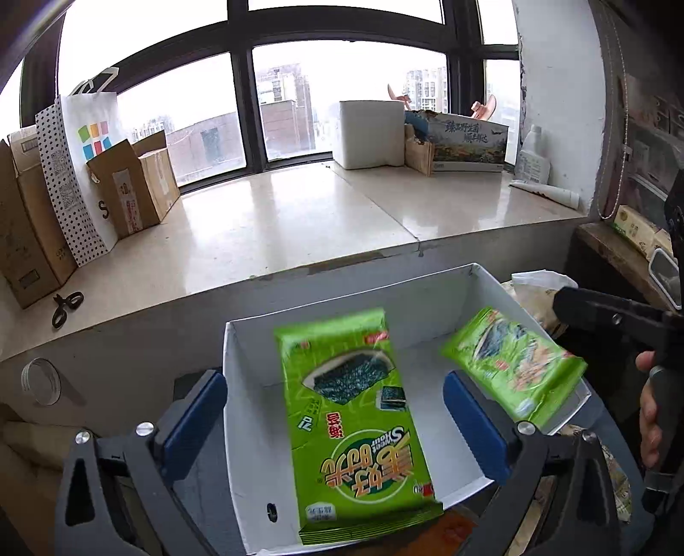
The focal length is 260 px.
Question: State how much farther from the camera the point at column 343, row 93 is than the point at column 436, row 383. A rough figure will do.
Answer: 13 in

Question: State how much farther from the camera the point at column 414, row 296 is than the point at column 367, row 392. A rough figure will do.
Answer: 6 in

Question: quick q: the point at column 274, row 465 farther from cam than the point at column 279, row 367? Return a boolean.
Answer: false

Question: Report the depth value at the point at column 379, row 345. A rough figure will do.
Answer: 6 in

